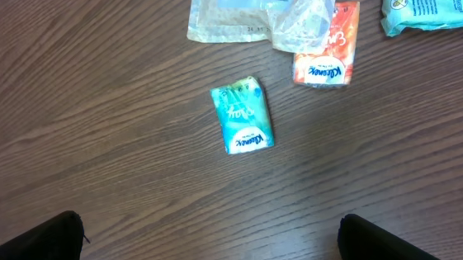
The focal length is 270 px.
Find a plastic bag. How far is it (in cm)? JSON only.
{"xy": [277, 11], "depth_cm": 24.9}
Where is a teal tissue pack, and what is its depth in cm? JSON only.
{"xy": [239, 99], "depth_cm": 26.8}
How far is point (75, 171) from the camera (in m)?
0.38
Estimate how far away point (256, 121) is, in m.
0.27
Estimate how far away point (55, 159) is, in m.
0.39
